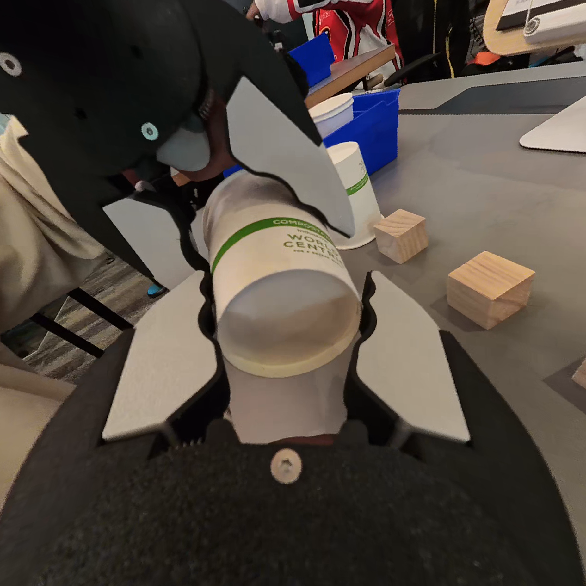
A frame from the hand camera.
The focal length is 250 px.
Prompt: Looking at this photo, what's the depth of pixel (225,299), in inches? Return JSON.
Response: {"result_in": 3.7}

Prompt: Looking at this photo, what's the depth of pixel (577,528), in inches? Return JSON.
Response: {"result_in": 5.1}

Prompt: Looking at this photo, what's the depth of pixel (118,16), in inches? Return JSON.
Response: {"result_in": 3.2}

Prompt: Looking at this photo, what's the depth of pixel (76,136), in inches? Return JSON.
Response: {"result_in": 3.8}

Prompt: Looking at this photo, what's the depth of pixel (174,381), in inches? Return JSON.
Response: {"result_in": 2.7}

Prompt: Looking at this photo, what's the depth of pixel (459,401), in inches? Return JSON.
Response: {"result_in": 2.6}

